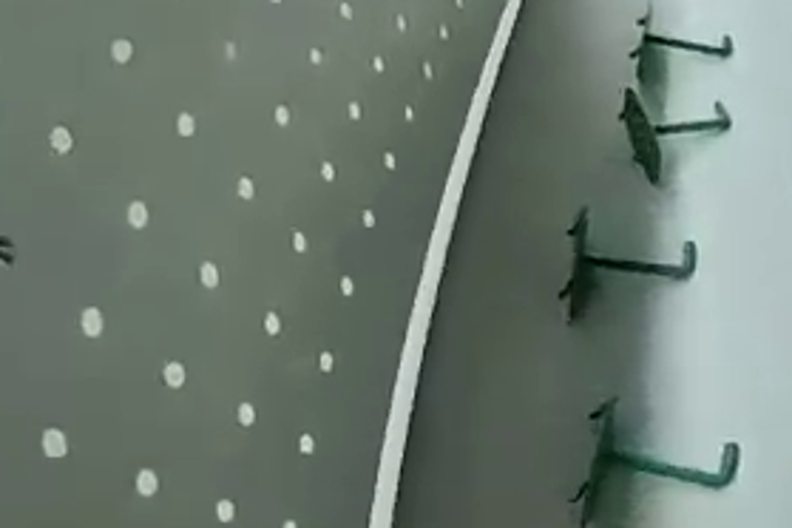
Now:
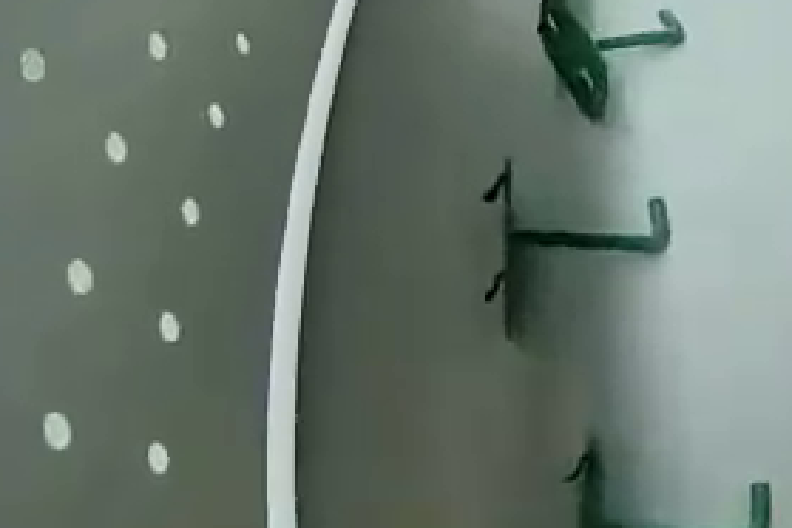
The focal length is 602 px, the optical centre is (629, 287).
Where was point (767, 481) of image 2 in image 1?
[738, 442]
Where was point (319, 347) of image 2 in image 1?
[443, 323]
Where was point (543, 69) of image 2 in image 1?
[622, 147]
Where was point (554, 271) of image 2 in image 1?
[607, 285]
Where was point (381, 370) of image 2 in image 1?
[483, 340]
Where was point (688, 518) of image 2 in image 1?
[674, 459]
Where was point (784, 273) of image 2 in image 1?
[773, 297]
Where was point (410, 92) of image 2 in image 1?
[527, 156]
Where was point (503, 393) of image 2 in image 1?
[563, 361]
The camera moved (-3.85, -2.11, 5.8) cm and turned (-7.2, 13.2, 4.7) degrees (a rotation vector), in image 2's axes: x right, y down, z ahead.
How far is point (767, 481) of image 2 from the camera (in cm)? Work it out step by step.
Match in image 1: (738, 442)
Lens distortion: too large to triangulate
Estimated depth ≈ 13.1 cm
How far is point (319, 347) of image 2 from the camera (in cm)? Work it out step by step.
Match in image 1: (443, 323)
Lens distortion: too large to triangulate
Estimated depth ≈ 14.3 cm
